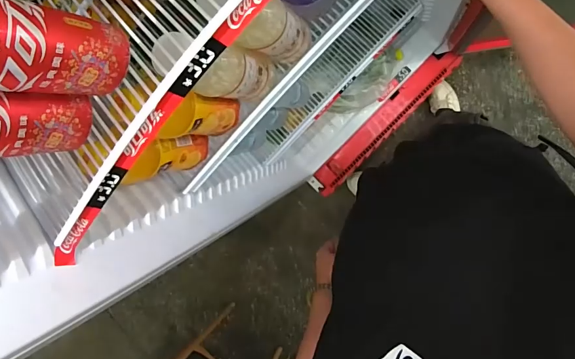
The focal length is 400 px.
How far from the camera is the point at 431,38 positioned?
1033mm

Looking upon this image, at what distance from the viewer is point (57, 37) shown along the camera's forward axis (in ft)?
0.661

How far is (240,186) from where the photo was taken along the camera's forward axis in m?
0.762

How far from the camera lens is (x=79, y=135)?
0.285m

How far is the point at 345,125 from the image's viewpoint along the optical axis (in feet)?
3.750

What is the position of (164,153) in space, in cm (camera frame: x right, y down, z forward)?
(-13.8, -2.8, 43.8)

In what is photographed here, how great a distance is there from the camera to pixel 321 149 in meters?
1.167

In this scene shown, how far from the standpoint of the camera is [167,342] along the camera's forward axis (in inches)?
74.74

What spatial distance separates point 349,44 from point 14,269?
80.4 cm

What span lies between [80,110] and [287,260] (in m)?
1.439

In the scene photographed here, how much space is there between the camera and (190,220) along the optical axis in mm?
557

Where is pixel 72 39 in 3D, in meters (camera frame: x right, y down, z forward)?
(-0.136, -0.086, 0.215)

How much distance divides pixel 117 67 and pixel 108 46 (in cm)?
2.0

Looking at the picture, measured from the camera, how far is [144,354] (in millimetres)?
1953

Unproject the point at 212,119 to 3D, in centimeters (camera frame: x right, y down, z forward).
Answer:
(-8.6, -6.8, 45.2)
